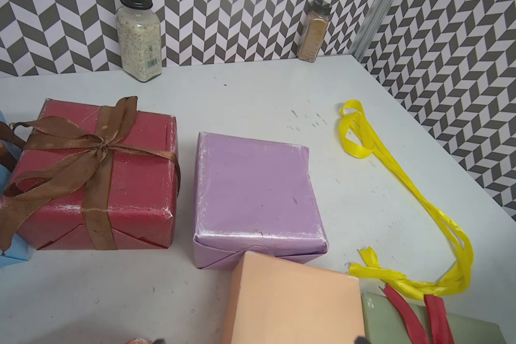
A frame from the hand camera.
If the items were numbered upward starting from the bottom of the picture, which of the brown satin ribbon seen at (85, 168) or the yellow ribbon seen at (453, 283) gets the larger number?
the brown satin ribbon
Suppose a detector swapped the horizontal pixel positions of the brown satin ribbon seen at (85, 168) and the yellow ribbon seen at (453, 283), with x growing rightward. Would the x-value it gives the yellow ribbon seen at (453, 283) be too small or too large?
too small
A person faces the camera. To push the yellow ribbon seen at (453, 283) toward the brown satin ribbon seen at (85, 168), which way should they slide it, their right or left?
right
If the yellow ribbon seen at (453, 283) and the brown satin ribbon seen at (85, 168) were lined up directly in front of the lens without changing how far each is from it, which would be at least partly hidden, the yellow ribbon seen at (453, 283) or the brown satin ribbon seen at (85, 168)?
the yellow ribbon
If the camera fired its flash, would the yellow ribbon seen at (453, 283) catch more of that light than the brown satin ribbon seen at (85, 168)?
no
